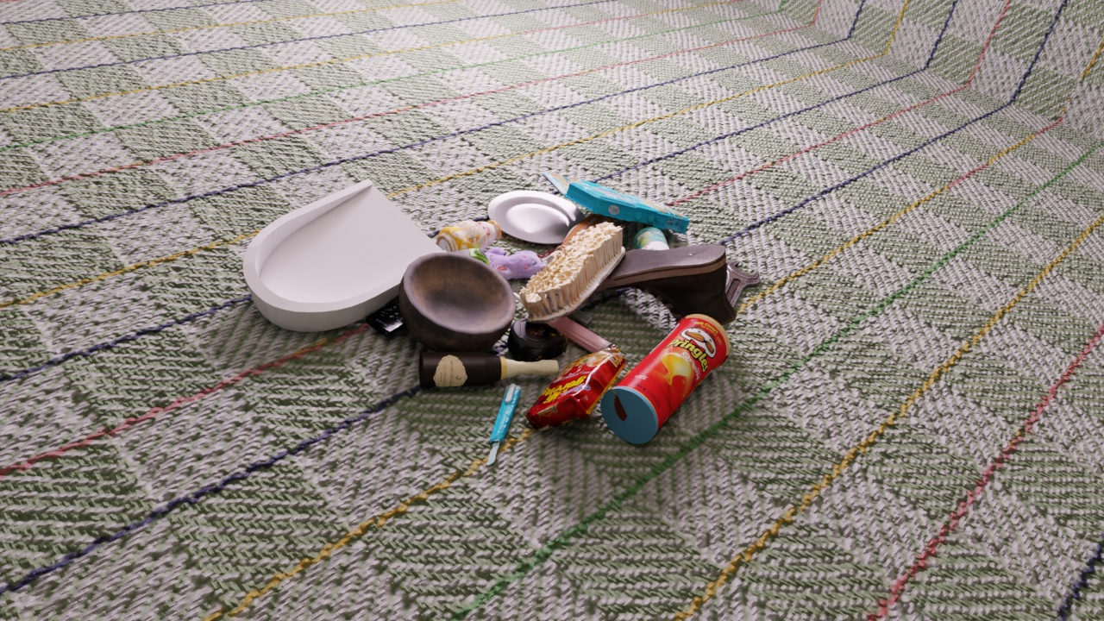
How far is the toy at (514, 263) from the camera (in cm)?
126.4
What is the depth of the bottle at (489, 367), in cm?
104.7
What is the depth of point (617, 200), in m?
1.401
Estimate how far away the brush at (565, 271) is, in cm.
117.6
